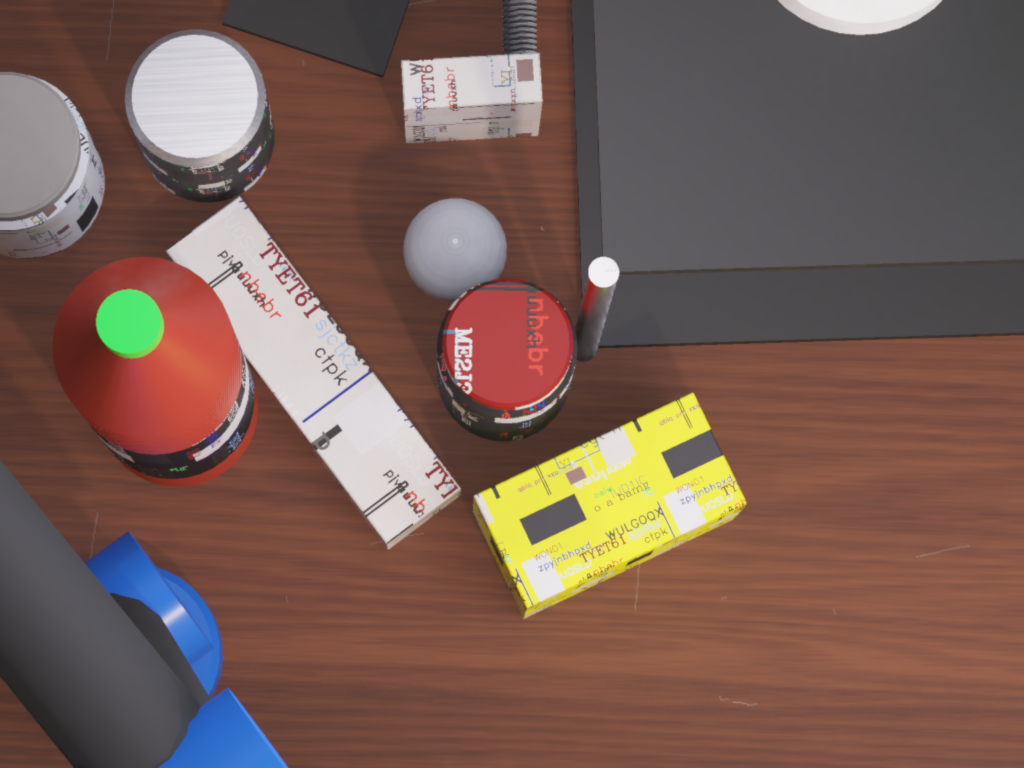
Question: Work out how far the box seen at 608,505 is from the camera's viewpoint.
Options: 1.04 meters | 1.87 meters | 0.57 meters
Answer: 1.87 meters

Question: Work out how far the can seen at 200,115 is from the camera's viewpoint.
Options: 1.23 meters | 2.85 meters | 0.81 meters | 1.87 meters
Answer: 1.87 meters

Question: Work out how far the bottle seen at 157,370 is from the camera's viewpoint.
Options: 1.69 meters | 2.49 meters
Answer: 1.69 meters

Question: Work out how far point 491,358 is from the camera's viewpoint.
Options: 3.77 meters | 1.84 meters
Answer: 1.84 meters

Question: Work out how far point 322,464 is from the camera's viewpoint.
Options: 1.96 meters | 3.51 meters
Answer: 1.96 meters

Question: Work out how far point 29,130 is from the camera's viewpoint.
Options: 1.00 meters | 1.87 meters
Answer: 1.87 meters

